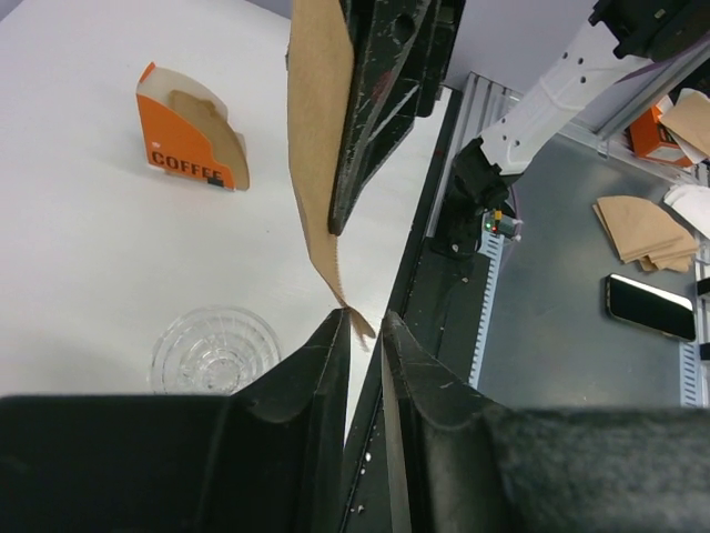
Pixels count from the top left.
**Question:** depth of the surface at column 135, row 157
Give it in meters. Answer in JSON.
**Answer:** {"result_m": 0.63}

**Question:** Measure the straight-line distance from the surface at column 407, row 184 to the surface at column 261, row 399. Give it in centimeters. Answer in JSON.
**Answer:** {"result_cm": 67}

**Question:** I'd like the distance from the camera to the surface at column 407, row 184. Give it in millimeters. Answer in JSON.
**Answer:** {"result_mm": 724}

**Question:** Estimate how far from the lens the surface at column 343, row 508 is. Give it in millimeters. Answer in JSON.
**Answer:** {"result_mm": 522}

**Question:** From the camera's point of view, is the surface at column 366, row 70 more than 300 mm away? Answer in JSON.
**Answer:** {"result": false}

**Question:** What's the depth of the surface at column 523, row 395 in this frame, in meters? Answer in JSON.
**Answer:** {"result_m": 0.62}

